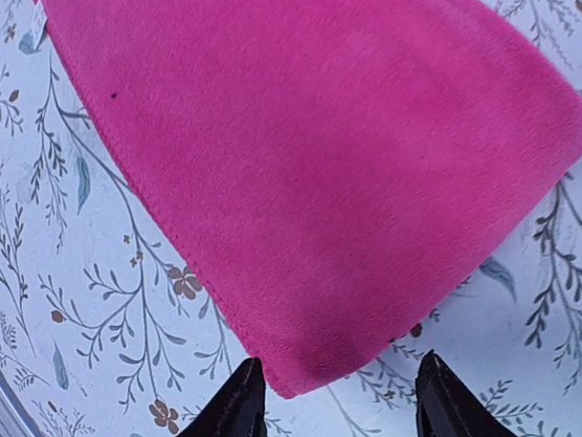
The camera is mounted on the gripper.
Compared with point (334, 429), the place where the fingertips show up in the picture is higher.
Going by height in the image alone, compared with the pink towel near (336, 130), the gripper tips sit lower.
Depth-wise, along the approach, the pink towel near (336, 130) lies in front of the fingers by 6cm.
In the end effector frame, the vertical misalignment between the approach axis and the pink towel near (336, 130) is 5cm up.
